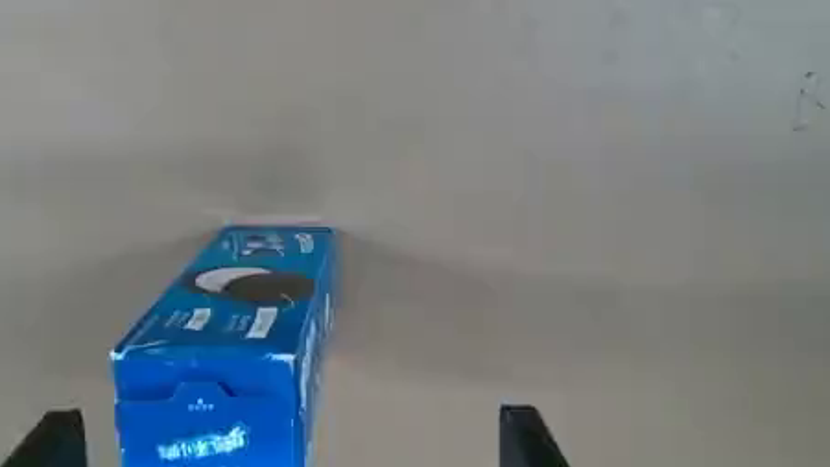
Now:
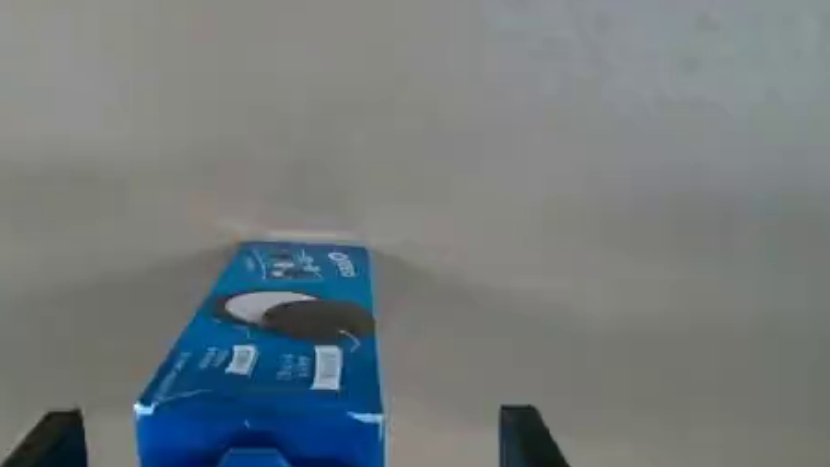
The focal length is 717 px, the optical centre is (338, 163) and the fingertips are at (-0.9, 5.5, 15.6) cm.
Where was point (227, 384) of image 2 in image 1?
[183, 336]
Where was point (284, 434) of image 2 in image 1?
[222, 371]
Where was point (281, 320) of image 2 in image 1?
[238, 289]
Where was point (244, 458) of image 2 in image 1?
[192, 390]
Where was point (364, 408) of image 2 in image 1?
[281, 350]
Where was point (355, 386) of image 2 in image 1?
[279, 335]
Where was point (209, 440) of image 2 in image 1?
[166, 377]
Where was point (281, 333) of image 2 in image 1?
[235, 298]
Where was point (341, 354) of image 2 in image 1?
[277, 312]
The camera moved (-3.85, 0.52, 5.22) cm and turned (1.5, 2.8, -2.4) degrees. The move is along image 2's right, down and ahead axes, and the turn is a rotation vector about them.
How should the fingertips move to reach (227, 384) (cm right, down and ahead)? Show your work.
Same point in image 1: (183, 336)
Lens distortion: small
Corrected for the turn = (183, 336) rotated by (-1.5, -2.8, 2.4) degrees = (137, 351)
Disparity in x = 137 − 227 = -90 px
Pixels from centre = 137 − 338 = -201 px
Depth = (focal length × move right − pixels from centre × move ahead) ÷ disparity = (717 × (-3.85) − (-201) × 5.22) ÷ (-90) = (-2760.45 − (-1049.22)) ÷ (-90) = -1711.23 ÷ (-90) = 19.0 cm
Right of the camera = (x − centre x) × depth ÷ focal length = (227 − 338) × 19.0 ÷ 717 = -2.9 cm
Down from the camera = (y − centre y) × depth ÷ focal length = (384 − 163) × 19.0 ÷ 717 = 5.9 cm
Offset = (right, down, depth) − fingertips = (-2.9, 5.9, 19.0) − (-0.9, 5.5, 15.6) = (-2.0, 0.4, 3.4) cm
Between the fingers? no
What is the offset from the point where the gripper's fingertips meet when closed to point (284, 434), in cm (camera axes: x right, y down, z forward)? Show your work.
Same point in image 1: (222, 371)
Lens distortion: small
Corrected for the turn = (222, 371) rotated by (-1.5, -2.8, 2.4) degrees = (175, 388)
Disparity in x = 175 − 284 = -109 px
Pixels from centre = 175 − 338 = -163 px
Depth = (focal length × move right − pixels from centre × move ahead) ÷ disparity = (717 × (-3.85) − (-163) × 5.22) ÷ (-109) = (-2760.45 − (-850.86)) ÷ (-109) = -1909.59 ÷ (-109) = 17.5 cm
Right of the camera = (x − centre x) × depth ÷ focal length = (284 − 338) × 17.5 ÷ 717 = -1.3 cm
Down from the camera = (y − centre y) × depth ÷ focal length = (434 − 163) × 17.5 ÷ 717 = 6.6 cm
Offset = (right, down, depth) − fingertips = (-1.3, 6.6, 17.5) − (-0.9, 5.5, 15.6) = (-0.4, 1.1, 1.9) cm
Between the fingers? no
